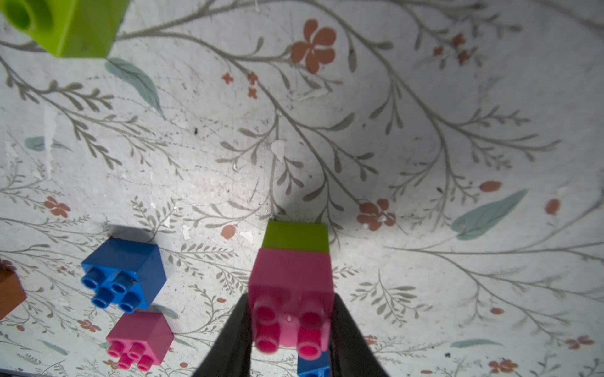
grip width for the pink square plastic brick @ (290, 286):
1.2 inches.
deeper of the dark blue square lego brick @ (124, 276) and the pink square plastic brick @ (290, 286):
The dark blue square lego brick.
